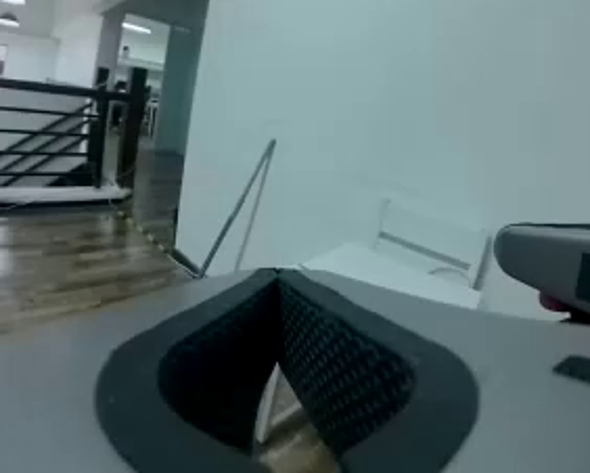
Work out which of the surface at <114, 42> and the surface at <419, 153> is closer to the camera.

the surface at <419, 153>

Where along the depth axis is the surface at <47, 174>, counting from the camera?

2.90 m

The surface at <298, 17> is how far from the camera?

1.11 m

camera to the surface at <386, 264> distance pls

0.98 m

